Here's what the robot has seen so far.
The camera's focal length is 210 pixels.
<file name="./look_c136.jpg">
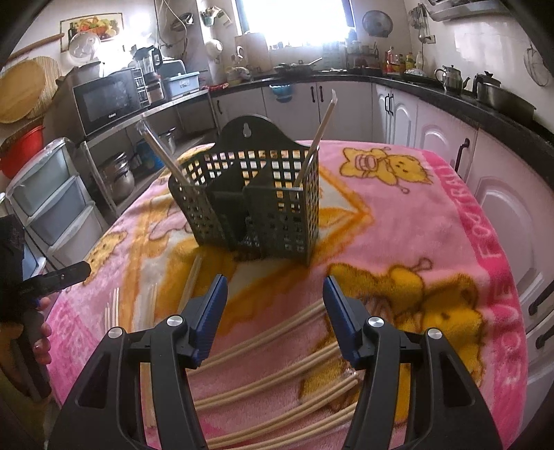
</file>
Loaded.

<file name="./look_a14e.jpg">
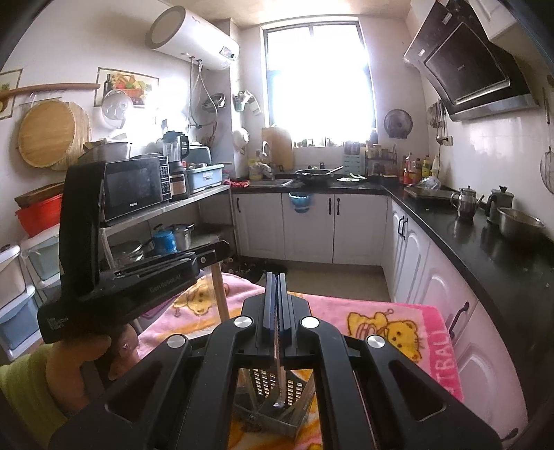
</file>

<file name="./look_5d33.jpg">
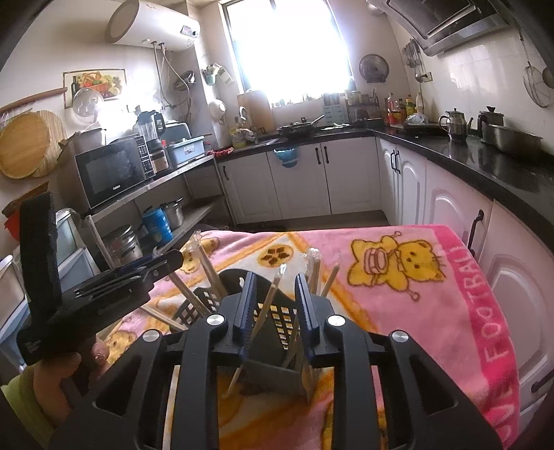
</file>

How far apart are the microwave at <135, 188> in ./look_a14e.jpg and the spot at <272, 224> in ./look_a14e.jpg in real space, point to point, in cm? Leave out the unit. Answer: 111.6
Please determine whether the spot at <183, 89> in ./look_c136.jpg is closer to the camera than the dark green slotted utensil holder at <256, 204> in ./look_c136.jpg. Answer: No.
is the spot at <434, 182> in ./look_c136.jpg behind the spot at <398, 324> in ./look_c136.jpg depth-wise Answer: Yes.
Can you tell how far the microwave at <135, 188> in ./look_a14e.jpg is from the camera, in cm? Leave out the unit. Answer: 87.9
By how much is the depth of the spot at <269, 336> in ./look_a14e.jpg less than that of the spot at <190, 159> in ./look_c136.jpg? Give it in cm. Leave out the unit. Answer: 19.5
